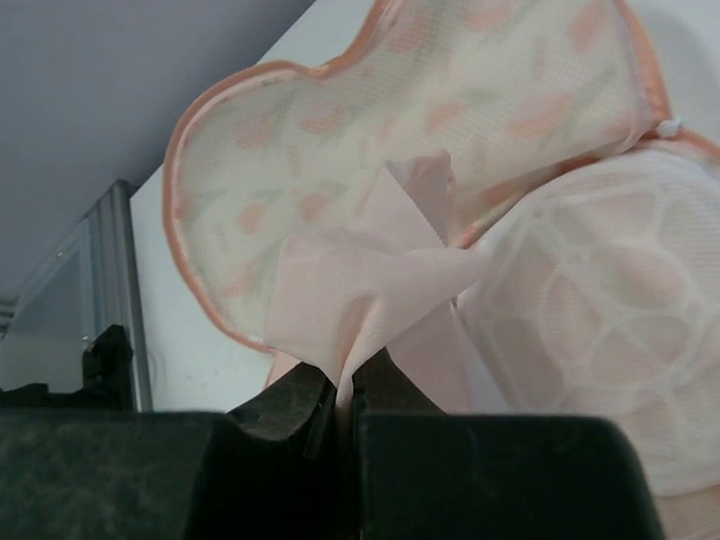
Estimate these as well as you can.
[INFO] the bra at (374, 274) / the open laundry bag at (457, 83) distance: 18.1 cm.
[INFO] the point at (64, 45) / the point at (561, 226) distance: 47.3 cm.
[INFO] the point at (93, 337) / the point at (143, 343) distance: 9.4 cm.
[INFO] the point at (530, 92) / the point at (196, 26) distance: 37.9 cm.
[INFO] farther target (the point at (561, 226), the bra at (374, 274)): The point at (561, 226).
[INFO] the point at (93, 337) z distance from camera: 52.0 cm.
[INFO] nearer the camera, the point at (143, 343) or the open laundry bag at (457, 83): The open laundry bag at (457, 83).
